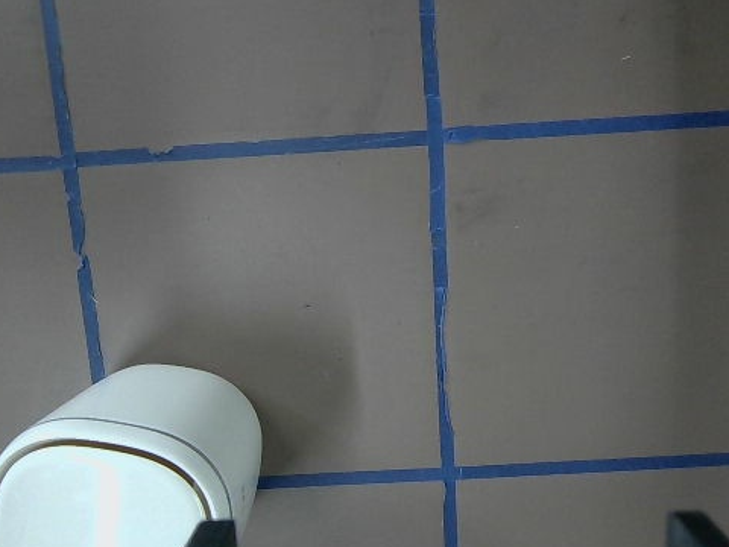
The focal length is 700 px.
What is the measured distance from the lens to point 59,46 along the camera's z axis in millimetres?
457

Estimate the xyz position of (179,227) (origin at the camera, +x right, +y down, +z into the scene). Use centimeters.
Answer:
(-12.4, -3.1, 47.9)

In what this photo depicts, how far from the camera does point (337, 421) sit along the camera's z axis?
50.1 centimetres

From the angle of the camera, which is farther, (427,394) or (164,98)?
(427,394)

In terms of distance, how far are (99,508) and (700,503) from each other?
404 millimetres

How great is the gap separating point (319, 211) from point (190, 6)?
0.15 metres

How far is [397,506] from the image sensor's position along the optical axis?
51.1 centimetres

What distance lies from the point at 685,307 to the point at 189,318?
34.1 centimetres

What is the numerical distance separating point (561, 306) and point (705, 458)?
0.16 metres

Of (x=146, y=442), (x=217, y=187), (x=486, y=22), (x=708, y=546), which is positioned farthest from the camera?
(x=217, y=187)

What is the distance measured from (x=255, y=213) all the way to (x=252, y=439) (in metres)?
0.15

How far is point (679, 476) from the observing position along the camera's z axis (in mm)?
495

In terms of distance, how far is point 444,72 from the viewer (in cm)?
44.9

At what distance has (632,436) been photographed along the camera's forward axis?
1.609 feet

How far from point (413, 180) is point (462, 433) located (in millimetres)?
183

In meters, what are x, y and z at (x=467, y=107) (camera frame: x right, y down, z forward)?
(0.067, -0.108, 0.453)

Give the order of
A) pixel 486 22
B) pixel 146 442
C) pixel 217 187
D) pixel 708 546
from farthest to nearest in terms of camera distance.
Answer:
pixel 217 187
pixel 486 22
pixel 146 442
pixel 708 546

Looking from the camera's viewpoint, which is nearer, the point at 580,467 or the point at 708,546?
the point at 708,546

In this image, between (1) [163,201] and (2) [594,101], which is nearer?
(2) [594,101]

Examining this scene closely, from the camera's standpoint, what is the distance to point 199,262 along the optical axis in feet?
1.58

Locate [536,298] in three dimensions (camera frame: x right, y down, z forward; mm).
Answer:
(118, 17, 475)

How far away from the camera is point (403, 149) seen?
0.46m

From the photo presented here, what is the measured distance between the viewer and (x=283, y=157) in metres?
0.47
